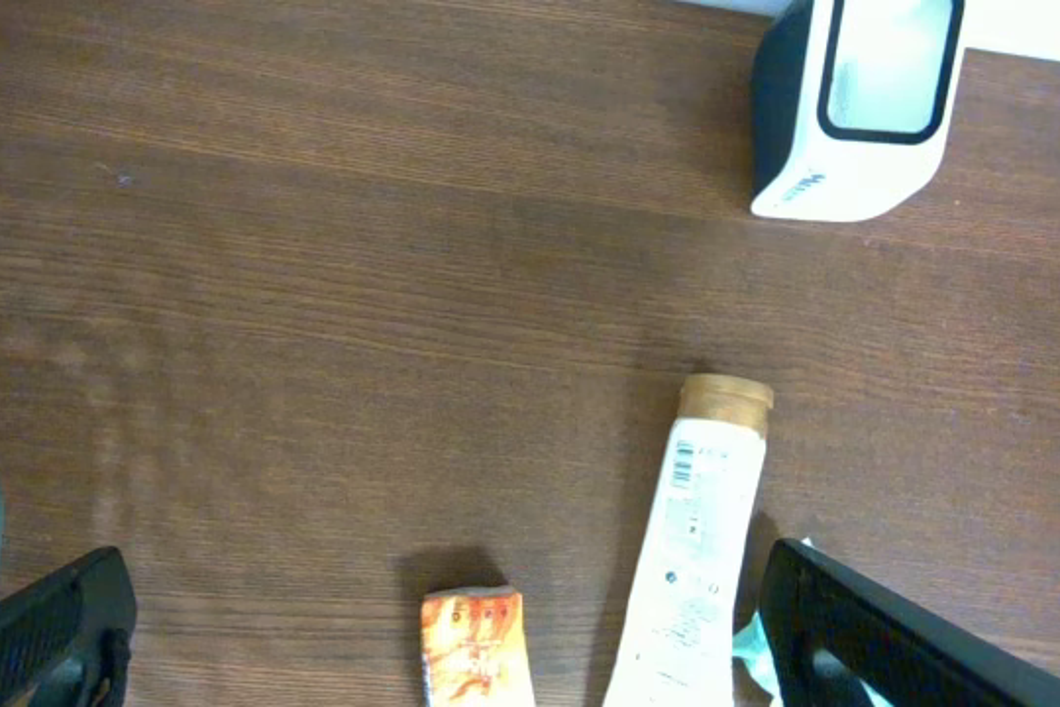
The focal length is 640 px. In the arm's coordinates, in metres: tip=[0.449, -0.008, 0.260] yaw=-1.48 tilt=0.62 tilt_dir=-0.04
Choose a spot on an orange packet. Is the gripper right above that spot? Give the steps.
Orange packet: pixel (477, 676)
Going straight down, the gripper lands at: (402, 491)
Error right in the picture ≈ 0.040 m
Error up in the picture ≈ -0.092 m
Picture right, in the arm's axes = (cos(yaw), sin(yaw)) = (cos(-1.48), sin(-1.48)) = (0.091, -0.996)
Picture up, in the arm's axes = (-sin(yaw), cos(yaw)) = (0.996, 0.091)
Move = error right * picture right + error up * picture up = 0.040 * (0.091, -0.996) + (-0.092) * (0.996, 0.091) = (-0.088, -0.048) m
Target = tip + move = (0.449, -0.008) + (-0.088, -0.048) = (0.361, -0.056) m
Length of the move = sqrt((-0.088)^2 + (-0.048)^2) = 0.100 m
Lined up (within 0.02 m)? 0.100 >= 0.02, so no
